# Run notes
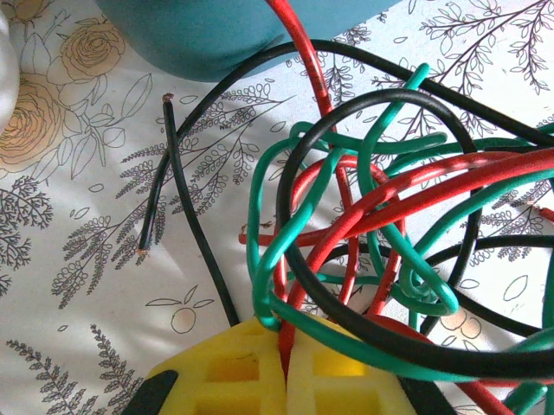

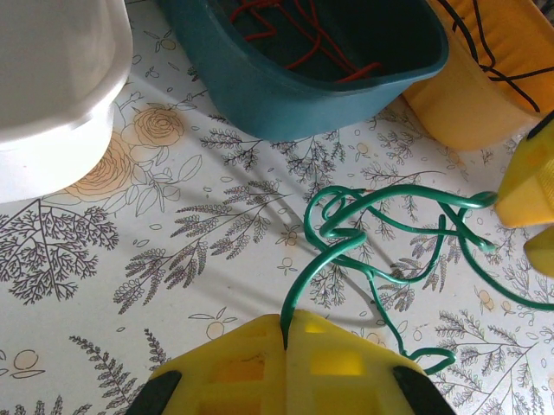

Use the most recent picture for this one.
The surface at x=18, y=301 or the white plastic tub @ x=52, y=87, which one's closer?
The surface at x=18, y=301, by the look of it.
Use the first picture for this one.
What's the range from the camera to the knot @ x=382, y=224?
2.6 inches.
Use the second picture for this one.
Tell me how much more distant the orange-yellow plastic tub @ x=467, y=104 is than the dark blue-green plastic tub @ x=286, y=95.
Approximately 3.0 inches.
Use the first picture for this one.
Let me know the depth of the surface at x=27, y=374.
That's 4.3 inches.
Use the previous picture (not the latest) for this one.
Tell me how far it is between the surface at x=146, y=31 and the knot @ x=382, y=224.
I'd say 3.3 inches.
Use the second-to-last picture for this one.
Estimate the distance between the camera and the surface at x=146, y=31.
About 3.8 inches from the camera.
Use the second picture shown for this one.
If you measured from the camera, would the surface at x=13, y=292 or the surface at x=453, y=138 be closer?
The surface at x=13, y=292, I think.
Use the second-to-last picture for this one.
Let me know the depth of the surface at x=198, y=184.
4.8 inches or so.
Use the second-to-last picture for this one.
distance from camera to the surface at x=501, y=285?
4.3 inches from the camera.
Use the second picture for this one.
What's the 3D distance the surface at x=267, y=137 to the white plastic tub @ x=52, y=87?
Straight line: 4.6 inches.
